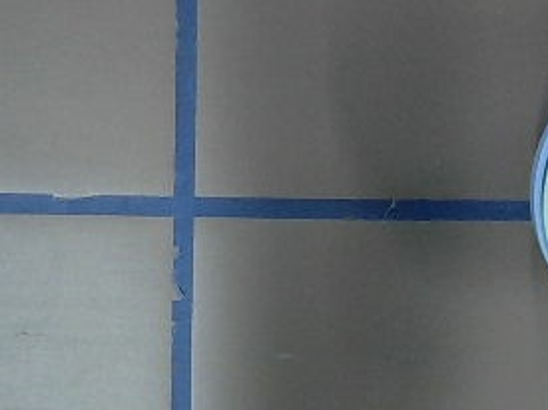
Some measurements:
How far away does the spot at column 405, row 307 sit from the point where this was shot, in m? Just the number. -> 0.460
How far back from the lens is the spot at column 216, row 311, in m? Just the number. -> 0.455
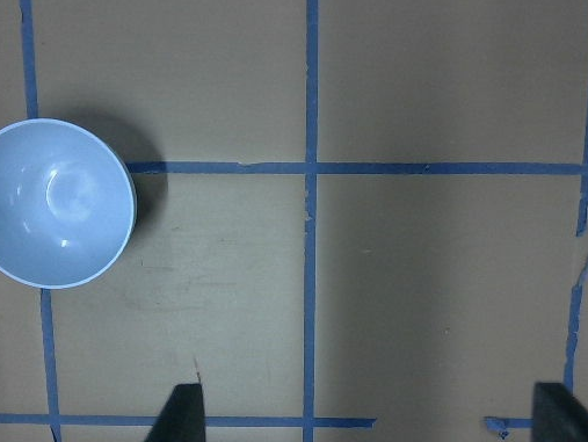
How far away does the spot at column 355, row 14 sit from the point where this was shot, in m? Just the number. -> 0.448
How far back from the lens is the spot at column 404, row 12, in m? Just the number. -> 0.447
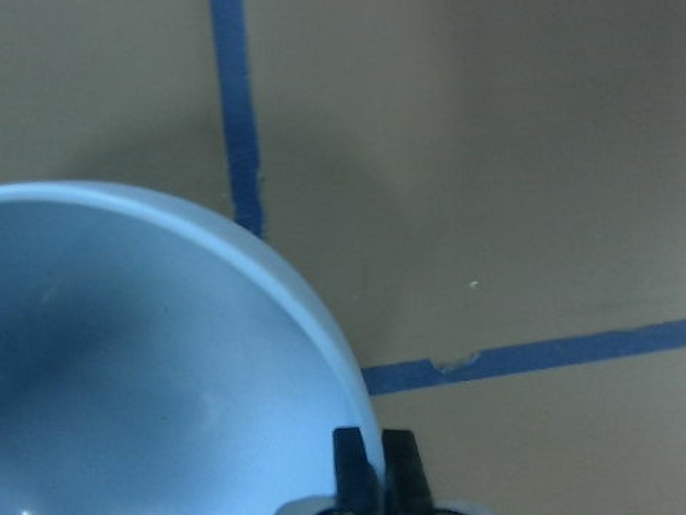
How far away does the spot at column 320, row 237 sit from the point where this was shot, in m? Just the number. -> 0.217
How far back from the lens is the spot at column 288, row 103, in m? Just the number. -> 0.210
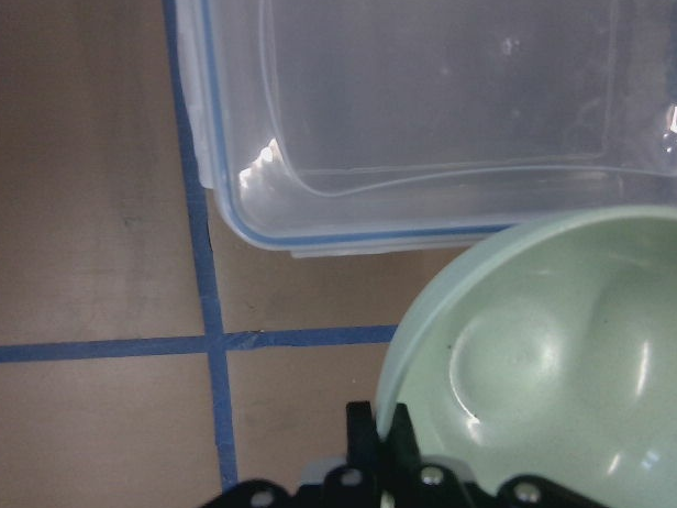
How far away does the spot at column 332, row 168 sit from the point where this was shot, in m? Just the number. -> 0.254
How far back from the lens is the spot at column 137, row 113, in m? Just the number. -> 0.246
